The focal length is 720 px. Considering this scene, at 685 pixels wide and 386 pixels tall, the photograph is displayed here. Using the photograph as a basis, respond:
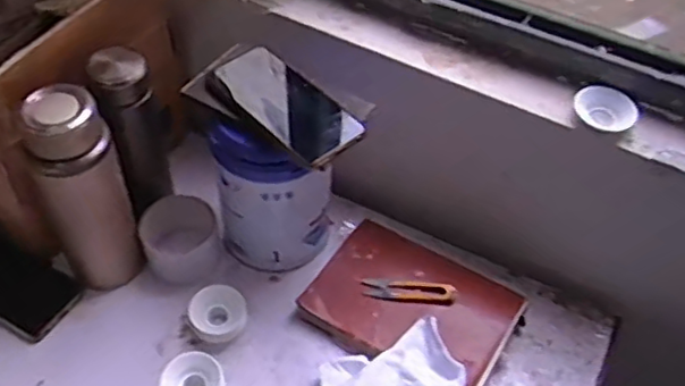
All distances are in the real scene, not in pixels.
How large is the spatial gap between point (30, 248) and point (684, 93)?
68.6 centimetres

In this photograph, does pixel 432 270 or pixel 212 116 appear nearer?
pixel 212 116

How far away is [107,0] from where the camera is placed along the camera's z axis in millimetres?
710

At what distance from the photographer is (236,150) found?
68.7 cm

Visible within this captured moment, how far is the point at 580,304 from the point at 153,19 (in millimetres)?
575

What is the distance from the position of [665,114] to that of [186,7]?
0.508m

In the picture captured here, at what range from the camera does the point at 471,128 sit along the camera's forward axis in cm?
71.6

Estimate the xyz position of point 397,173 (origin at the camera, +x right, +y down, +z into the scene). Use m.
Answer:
(0.059, -0.021, 0.779)

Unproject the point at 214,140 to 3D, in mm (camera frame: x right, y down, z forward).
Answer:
(-124, -51, 698)

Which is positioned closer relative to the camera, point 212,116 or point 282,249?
point 212,116

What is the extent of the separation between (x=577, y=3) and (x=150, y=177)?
510 mm

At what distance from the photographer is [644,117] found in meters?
0.651

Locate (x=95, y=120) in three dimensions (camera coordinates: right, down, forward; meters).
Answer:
(-0.235, -0.068, 0.685)

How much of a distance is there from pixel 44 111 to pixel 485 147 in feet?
1.365

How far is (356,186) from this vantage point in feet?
2.722

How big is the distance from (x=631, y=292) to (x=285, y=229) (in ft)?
1.206

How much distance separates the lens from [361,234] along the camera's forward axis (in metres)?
0.813

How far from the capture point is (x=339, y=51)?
29.26 inches

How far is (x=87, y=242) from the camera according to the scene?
72.3 centimetres

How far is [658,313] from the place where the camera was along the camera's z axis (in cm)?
76.2
